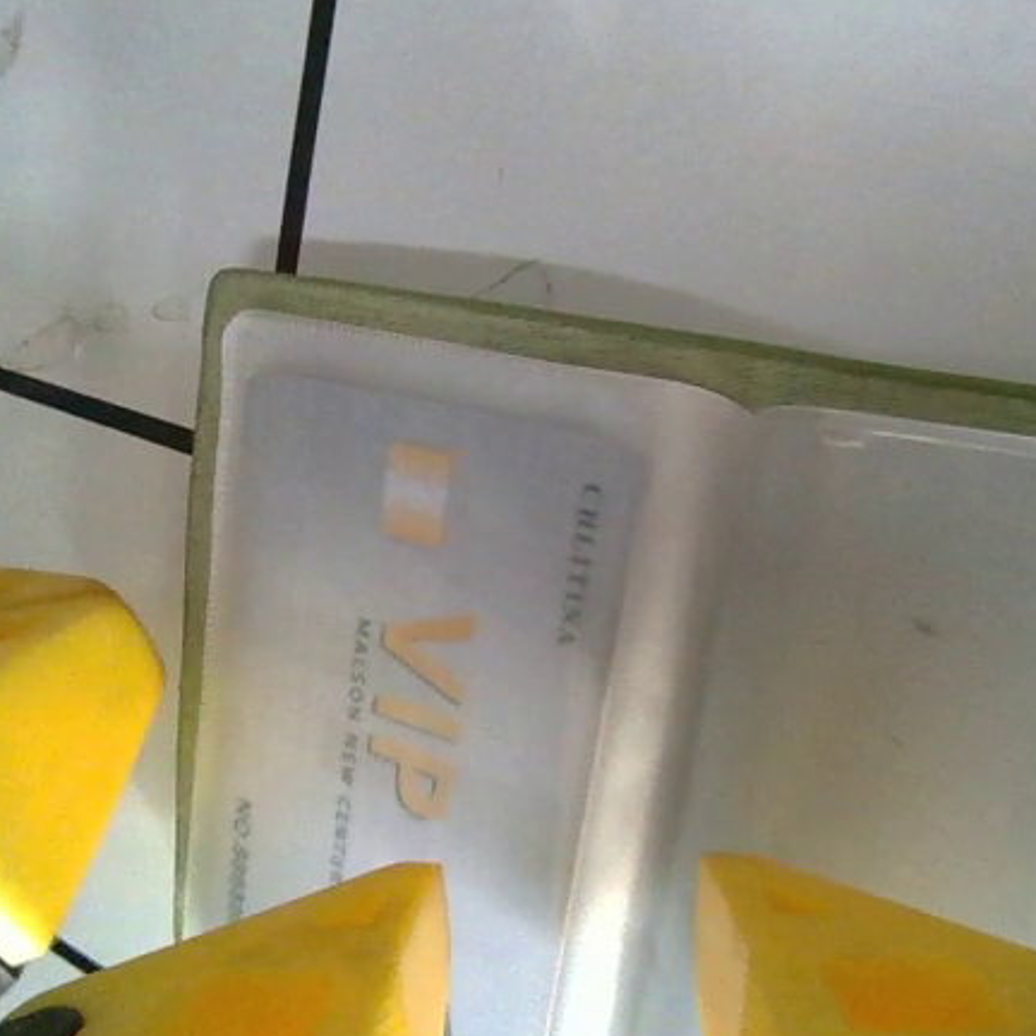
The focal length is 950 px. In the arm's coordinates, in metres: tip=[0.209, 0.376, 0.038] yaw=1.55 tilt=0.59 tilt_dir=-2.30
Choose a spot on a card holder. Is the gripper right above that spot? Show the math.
Card holder: pixel (979, 696)
Spot straight below the gripper: (621, 860)
Gap right in the picture ~ 0.036 m
Gap up in the picture ~ 0.022 m
Picture right, in the arm's axes = (cos(yaw), sin(yaw)) = (cos(1.55), sin(1.55)) = (0.021, 1.000)
Picture up, in the arm's axes = (-sin(yaw), cos(yaw)) = (-1.000, 0.021)
Move = gap right * picture right + gap up * picture up = 0.036 * (0.021, 1.000) + 0.022 * (-1.000, 0.021) = (-0.021, 0.036) m
New position = tip + move = (0.209, 0.376) + (-0.021, 0.036) = (0.188, 0.412) m
Distance to move = sqrt((-0.021)**2 + 0.036**2) = 0.042 m
Lined up (within 0.02 m)? 0.042 >= 0.02, so no
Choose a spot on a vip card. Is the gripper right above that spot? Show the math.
Vip card: pixel (413, 672)
Spot straight below the gripper: (621, 860)
Gap right in the picture ~ -0.026 m
Gap up in the picture ~ 0.019 m
Picture right, in the arm's axes = (cos(yaw), sin(yaw)) = (cos(1.55), sin(1.55)) = (0.021, 1.000)
Picture up, in the arm's axes = (-sin(yaw), cos(yaw)) = (-1.000, 0.021)
Move = gap right * picture right + gap up * picture up = -0.026 * (0.021, 1.000) + 0.019 * (-1.000, 0.021) = (-0.020, -0.026) m
New position = tip + move = (0.209, 0.376) + (-0.020, -0.026) = (0.189, 0.350) m
Distance to move = sqrt((-0.020)**2 + (-0.026)**2) = 0.033 m
Lined up (within 0.02 m)? 0.033 >= 0.02, so no
